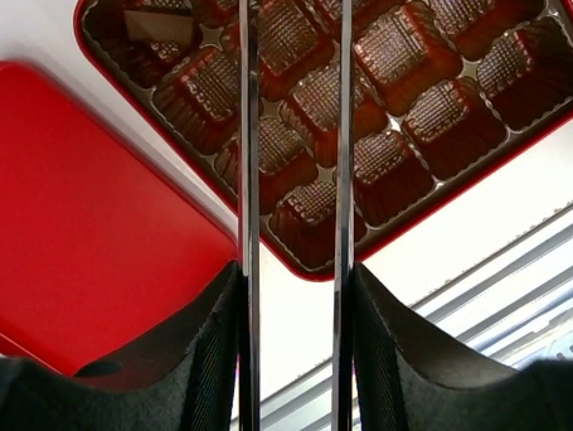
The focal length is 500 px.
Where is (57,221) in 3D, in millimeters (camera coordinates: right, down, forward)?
(-147, 4, 322)

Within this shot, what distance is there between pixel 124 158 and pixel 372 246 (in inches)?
6.19

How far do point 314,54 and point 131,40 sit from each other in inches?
3.62

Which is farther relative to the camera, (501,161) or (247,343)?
(501,161)

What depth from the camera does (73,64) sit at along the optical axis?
0.279 m

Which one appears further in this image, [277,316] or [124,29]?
[277,316]

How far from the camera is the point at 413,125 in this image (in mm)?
270

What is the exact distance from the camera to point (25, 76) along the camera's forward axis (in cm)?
28.0

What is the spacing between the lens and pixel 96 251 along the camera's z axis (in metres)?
0.331

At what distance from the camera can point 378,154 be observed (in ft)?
0.898

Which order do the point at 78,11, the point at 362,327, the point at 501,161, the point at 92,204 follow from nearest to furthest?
the point at 362,327, the point at 78,11, the point at 501,161, the point at 92,204

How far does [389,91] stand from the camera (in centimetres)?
25.6

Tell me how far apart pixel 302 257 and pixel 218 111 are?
92mm

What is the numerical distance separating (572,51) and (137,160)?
240 millimetres

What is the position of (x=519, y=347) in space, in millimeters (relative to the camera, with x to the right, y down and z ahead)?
(174, 98, 361)

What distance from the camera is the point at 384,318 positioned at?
9.6cm

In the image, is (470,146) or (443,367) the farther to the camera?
(470,146)

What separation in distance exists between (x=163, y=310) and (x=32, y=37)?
0.622ft

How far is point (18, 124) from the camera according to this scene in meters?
0.293

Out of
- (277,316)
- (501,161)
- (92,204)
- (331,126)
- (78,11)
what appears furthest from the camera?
(277,316)

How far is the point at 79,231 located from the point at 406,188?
0.686ft

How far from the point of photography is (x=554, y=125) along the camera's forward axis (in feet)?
0.755

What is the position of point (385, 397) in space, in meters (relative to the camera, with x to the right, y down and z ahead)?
(0.016, 0.029, 0.078)
